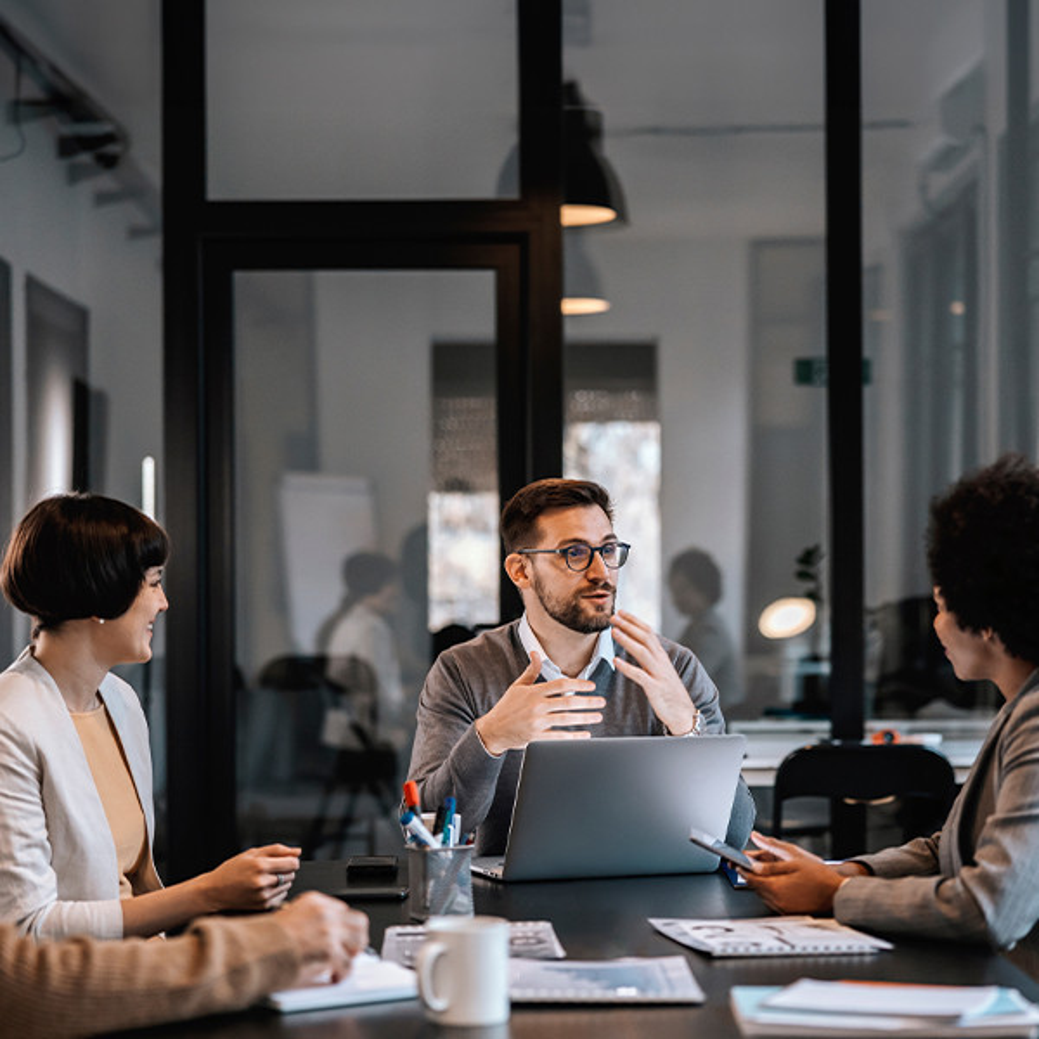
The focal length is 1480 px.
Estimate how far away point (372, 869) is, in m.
2.420
